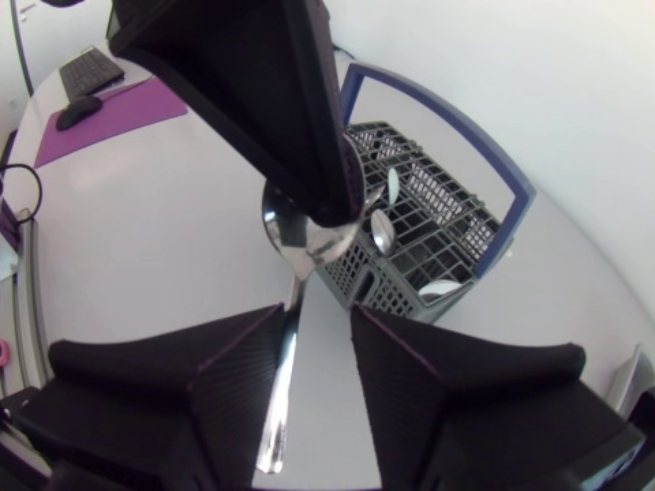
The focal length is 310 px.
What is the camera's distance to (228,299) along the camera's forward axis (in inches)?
12.69

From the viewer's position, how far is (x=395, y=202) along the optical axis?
0.282m

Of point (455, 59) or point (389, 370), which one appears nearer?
point (389, 370)

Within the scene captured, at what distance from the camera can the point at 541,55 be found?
17.06 inches

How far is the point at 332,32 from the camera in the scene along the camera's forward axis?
0.860 m

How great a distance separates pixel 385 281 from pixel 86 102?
2.308ft

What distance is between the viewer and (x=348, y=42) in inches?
32.81

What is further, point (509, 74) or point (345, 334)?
point (509, 74)

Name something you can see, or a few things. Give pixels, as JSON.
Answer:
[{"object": "silver metal spoon", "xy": [303, 236]}]

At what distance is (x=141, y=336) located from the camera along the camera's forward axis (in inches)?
10.85

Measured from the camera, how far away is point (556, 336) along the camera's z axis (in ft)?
1.145

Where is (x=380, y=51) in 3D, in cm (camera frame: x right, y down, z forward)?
(15.5, -56.0, 76.3)

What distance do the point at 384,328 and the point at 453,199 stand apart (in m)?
0.264

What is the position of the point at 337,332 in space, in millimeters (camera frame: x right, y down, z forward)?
(11, 92, 320)

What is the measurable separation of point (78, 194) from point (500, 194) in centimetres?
73.9

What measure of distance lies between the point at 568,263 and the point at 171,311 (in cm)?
62.5

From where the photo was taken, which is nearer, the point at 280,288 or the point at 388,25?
the point at 280,288

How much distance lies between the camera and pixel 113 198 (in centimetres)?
37.7
